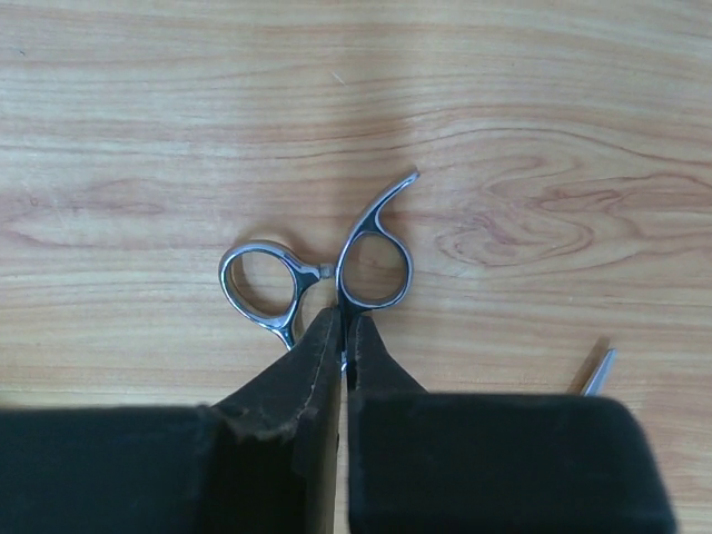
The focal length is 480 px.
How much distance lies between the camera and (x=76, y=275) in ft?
0.477

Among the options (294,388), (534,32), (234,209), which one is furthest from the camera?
(234,209)

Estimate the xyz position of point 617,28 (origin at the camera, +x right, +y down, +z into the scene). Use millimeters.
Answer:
(65, -59, 116)

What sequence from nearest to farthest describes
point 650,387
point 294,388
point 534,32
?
point 294,388 → point 534,32 → point 650,387

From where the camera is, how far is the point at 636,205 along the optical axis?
0.135m

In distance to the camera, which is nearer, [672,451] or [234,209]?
[234,209]

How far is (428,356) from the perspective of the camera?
157 millimetres

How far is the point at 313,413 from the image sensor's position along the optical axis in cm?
7.4

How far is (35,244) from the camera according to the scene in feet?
0.464

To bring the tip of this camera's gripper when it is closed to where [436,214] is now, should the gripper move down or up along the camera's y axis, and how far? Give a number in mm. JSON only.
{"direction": "up", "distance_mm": 32}

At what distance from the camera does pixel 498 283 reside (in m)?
0.145

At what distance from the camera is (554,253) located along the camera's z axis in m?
0.141

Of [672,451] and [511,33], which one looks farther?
[672,451]

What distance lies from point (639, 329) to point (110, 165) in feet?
0.550

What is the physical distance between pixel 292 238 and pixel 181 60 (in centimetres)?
5.4

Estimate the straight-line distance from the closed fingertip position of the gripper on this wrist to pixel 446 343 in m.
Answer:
0.034

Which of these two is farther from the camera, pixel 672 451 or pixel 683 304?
pixel 672 451

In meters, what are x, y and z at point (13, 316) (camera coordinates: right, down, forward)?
(-0.108, 0.016, 0.152)

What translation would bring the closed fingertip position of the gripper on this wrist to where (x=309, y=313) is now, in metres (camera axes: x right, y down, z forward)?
(-0.012, -0.003, 0.001)

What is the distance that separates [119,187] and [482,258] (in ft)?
0.348

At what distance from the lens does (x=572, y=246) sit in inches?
5.52

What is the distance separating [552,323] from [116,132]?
0.140 meters

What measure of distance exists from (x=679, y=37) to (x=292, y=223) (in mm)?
111

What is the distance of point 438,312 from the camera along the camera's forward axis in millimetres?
150

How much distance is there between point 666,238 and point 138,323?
164 mm

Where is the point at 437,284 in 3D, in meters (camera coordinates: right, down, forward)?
(0.025, 0.005, 0.146)

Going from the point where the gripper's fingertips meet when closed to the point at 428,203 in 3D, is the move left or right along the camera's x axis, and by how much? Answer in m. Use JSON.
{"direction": "right", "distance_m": 0.024}
